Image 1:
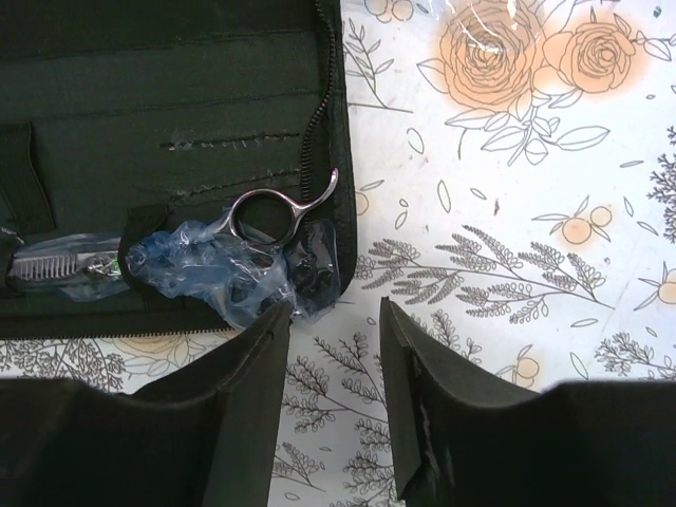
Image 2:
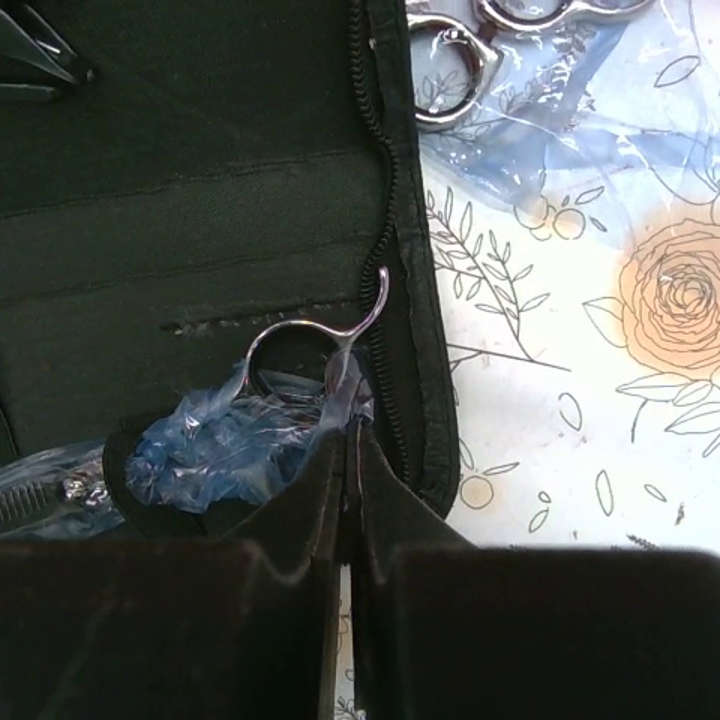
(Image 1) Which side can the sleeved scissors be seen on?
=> Left.
